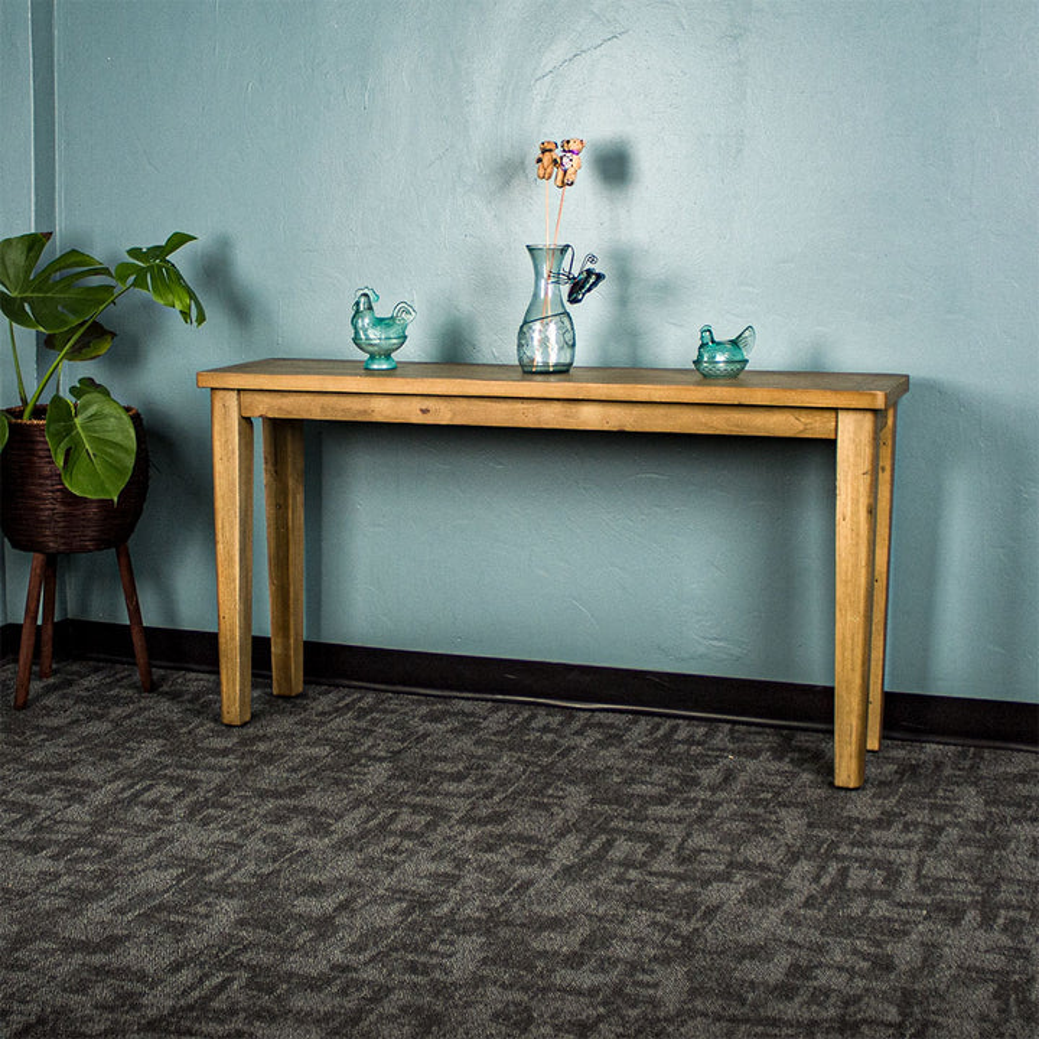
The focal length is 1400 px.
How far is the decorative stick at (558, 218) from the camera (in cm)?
323.2
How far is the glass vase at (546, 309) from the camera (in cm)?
301.4
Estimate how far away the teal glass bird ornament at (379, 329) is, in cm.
308.8
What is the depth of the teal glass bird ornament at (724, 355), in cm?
289.5
